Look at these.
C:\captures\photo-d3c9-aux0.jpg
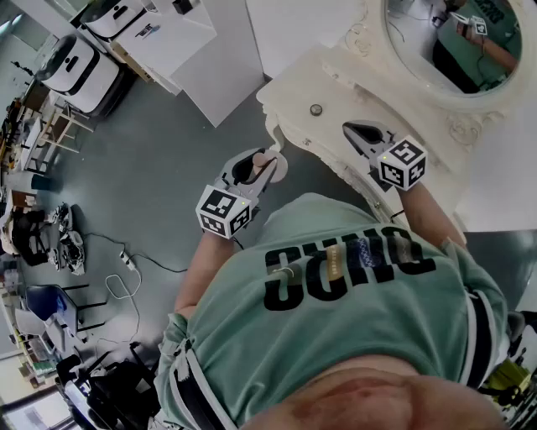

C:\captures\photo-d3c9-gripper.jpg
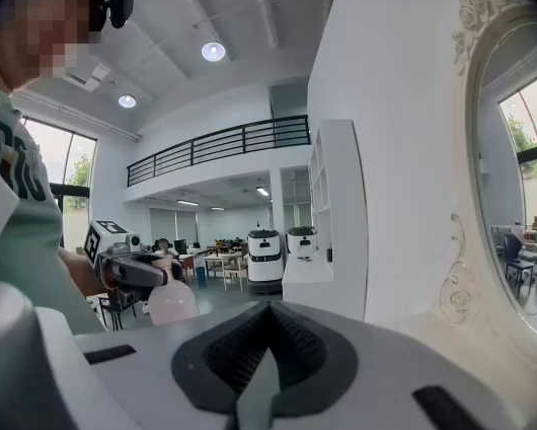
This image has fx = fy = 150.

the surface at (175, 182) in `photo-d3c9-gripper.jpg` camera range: 4.00 m
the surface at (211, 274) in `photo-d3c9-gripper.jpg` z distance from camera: 3.56 m
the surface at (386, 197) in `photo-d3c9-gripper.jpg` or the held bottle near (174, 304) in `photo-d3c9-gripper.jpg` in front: the held bottle near (174, 304) in `photo-d3c9-gripper.jpg`
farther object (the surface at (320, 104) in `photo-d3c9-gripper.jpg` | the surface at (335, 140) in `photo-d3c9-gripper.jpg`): the surface at (320, 104) in `photo-d3c9-gripper.jpg`
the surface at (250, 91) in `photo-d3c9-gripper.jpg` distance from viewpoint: 3.79 m
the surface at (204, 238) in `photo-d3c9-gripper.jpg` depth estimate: 7.02 m
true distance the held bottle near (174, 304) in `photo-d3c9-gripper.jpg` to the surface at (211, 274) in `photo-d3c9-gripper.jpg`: 3.86 m
